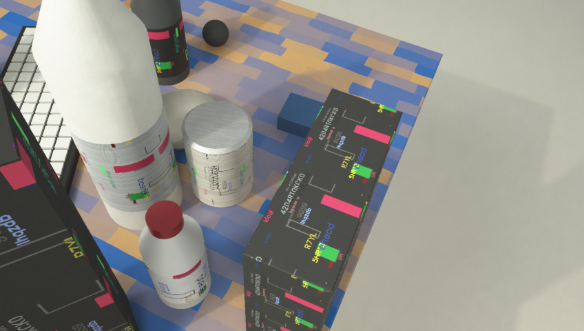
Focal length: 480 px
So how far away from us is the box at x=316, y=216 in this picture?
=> ~0.313 metres
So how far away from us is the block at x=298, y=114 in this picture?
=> ~0.627 metres
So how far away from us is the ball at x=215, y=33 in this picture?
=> ~0.704 metres
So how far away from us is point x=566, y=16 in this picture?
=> ~2.064 metres
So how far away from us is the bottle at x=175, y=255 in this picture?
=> ~0.410 metres
